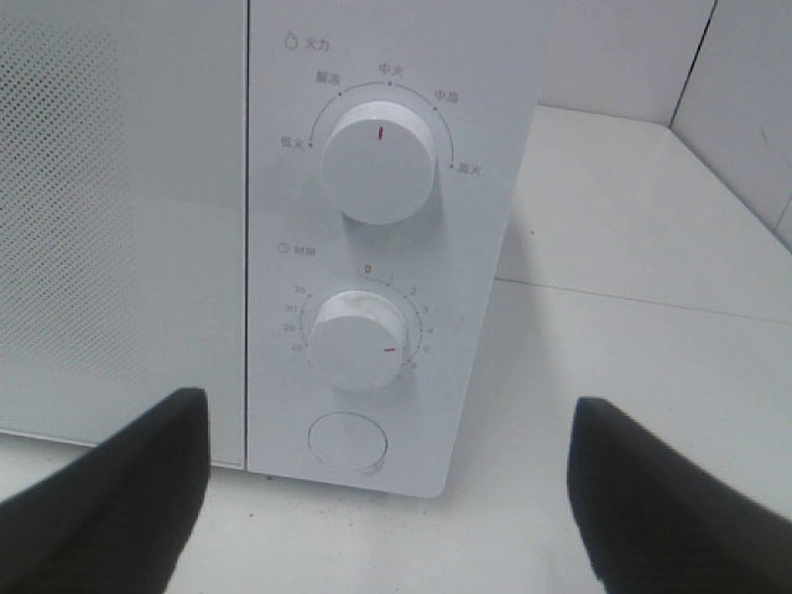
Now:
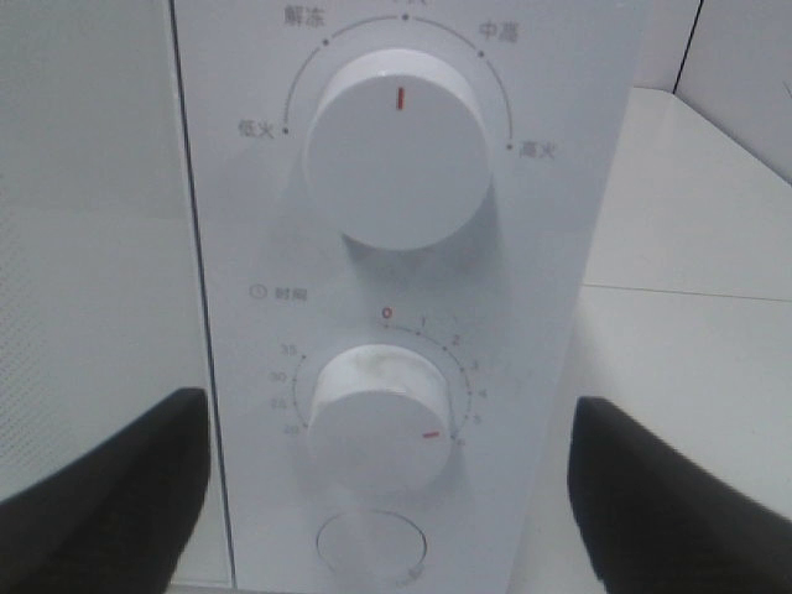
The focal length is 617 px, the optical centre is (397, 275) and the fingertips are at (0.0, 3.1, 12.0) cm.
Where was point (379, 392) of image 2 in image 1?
[357, 317]
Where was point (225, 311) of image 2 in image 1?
[260, 260]
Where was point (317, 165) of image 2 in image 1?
[328, 168]
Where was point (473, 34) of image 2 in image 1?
[430, 96]
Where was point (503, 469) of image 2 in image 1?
[443, 388]
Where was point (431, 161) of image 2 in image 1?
[397, 171]
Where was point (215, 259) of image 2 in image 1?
[257, 224]
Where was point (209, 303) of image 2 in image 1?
[250, 254]
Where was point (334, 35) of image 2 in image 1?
[345, 90]
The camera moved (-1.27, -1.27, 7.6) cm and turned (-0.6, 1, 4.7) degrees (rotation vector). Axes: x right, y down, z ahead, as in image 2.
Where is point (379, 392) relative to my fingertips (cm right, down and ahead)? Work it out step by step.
Same point in image 1: (357, 317)
Lens distortion: small
With the camera's turn undone = (357, 317) rotated by (0.6, -1, -4.7) degrees = (350, 314)
Shift in y = 314 - 392 = -78 px
Pixels from centre = 314 - 275 = 39 px
Depth = (focal length * move down - pixels from centre * move ahead) / shift = (617 * (-1.27) - 39 * 7.6) / (-78) = (-783.59 - 296.4) / (-78) = -1079.99 / (-78) = 13.8 cm
Right of the camera = (x - centre x) * depth / focal length = (379 - 397) * 13.8 / 617 = -0.4 cm
Down from the camera = (y - centre y) * depth / focal length = (392 - 275) * 13.8 / 617 = 2.6 cm
Offset = (right, down, depth) - fingertips = (-0.4, 2.6, 13.8) - (0.0, 3.1, 12.0) = (-0.4, -0.5, 1.8) cm
Between the fingers? no
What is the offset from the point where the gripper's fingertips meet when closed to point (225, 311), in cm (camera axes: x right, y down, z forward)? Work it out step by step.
Same point in image 1: (260, 260)
Lens distortion: small
With the camera's turn undone = (260, 260) rotated by (0.6, -1, -4.7) degrees = (248, 265)
Shift in y = 265 - 311 = -46 px
Pixels from centre = 265 - 275 = -10 px
Depth = (focal length * move down - pixels from centre * move ahead) / shift = (617 * (-1.27) - (-10) * 7.6) / (-46) = (-783.59 - (-76)) / (-46) = -707.59 / (-46) = 15.4 cm
Right of the camera = (x - centre x) * depth / focal length = (225 - 397) * 15.4 / 617 = -4.3 cm
Down from the camera = (y - centre y) * depth / focal length = (311 - 275) * 15.4 / 617 = 0.9 cm
Offset = (right, down, depth) - fingertips = (-4.3, 0.9, 15.4) - (0.0, 3.1, 12.0) = (-4.3, -2.2, 3.4) cm
Between the fingers? no
